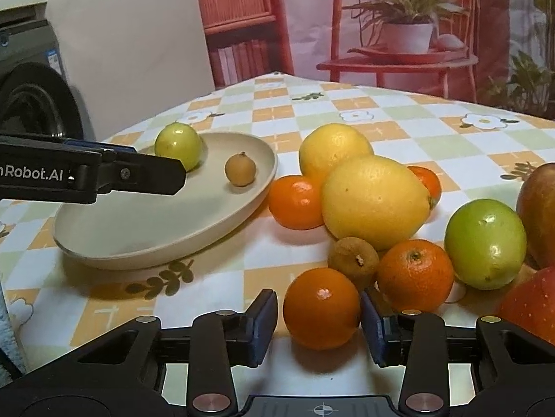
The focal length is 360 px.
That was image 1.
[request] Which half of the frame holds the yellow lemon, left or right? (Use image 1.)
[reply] right
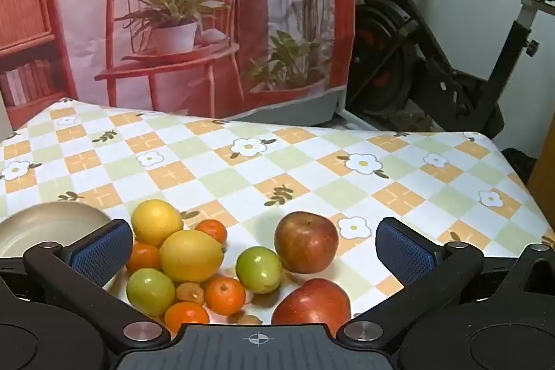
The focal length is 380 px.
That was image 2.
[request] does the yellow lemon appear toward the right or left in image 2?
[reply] left
